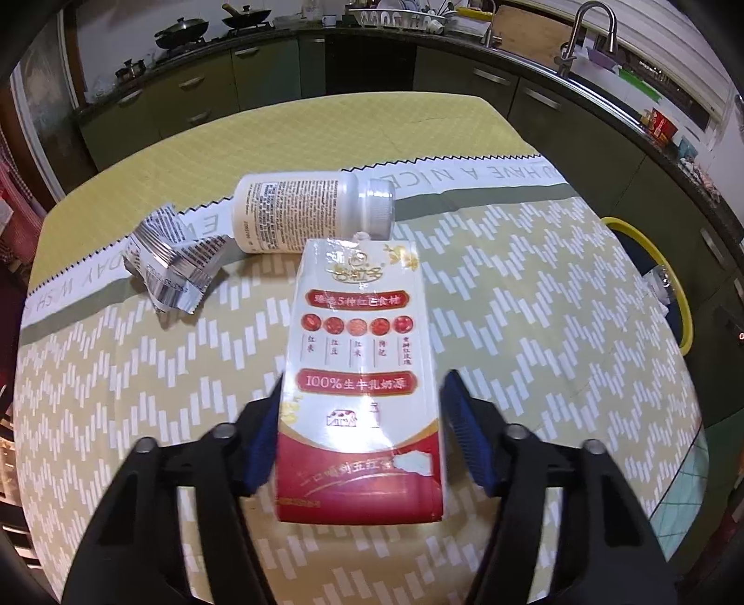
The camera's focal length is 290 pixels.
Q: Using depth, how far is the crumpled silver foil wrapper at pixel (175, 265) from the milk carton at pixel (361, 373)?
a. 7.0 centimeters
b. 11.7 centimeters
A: b
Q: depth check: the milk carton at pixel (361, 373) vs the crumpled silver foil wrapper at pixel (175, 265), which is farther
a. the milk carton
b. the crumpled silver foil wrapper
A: b
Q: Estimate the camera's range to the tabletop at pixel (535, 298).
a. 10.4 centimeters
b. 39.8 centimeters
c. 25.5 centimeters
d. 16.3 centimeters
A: d
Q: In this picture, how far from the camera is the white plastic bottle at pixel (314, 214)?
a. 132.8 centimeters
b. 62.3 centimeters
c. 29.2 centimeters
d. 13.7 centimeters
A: d
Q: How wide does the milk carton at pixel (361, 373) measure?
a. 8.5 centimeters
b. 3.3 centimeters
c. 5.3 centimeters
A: c
